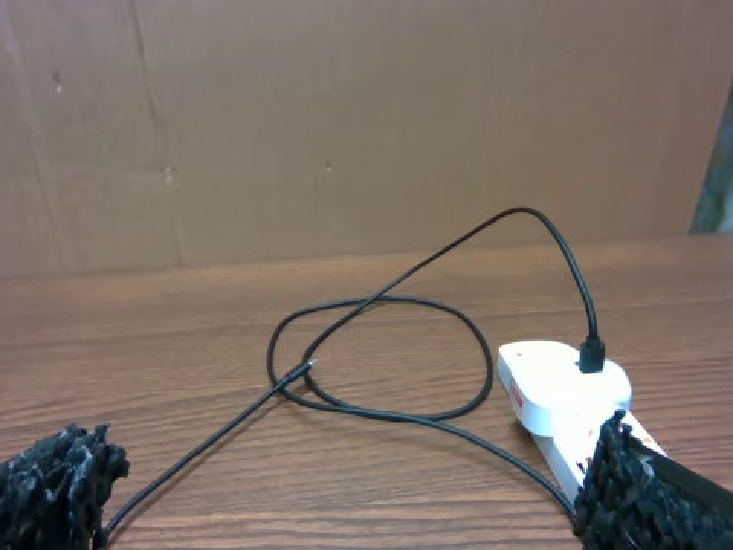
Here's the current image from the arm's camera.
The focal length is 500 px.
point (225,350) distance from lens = 0.451m
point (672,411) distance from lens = 0.359m
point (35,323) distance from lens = 0.508m
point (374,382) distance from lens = 0.402m
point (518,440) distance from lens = 0.340m
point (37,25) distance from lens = 0.506m
